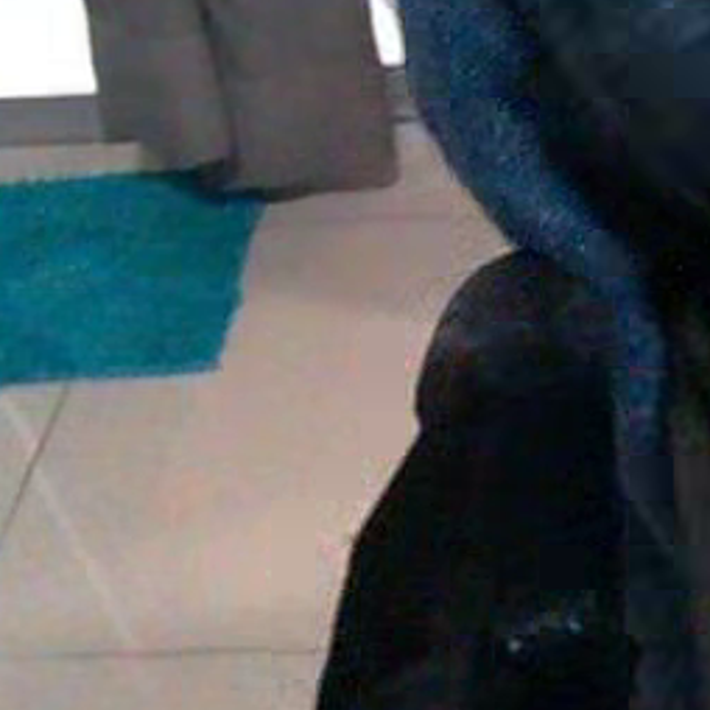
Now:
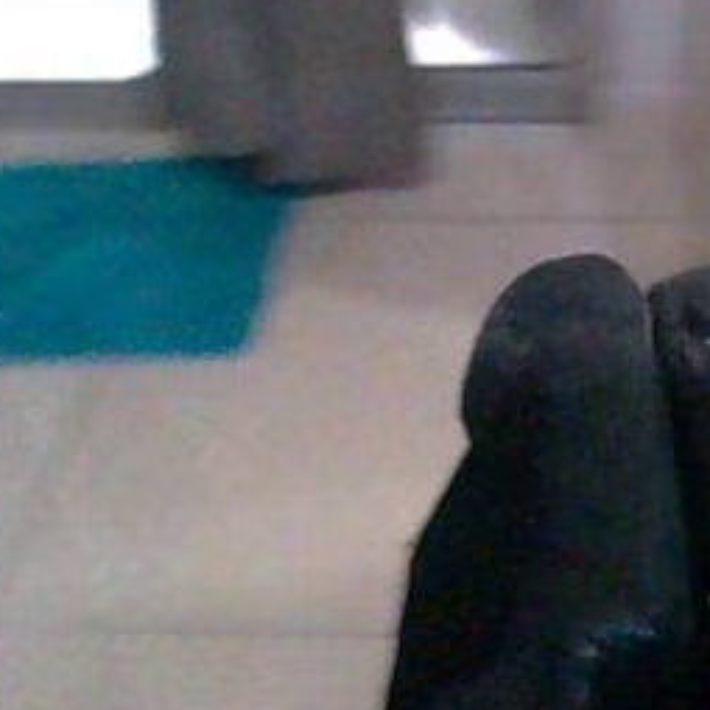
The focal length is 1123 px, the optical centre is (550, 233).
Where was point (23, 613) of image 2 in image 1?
out of view
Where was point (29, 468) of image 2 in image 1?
out of view
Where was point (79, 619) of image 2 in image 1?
[52, 643]
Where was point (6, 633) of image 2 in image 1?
out of view
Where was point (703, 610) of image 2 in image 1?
on the gripper
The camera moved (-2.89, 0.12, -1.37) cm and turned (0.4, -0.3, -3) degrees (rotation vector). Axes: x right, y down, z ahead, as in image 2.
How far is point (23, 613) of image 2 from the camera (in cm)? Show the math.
Match in image 1: out of view, so can't triangulate
Depth ≈ 90.4 cm
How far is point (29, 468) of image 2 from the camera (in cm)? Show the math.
Match in image 1: out of view, so can't triangulate
Depth ≈ 99.8 cm
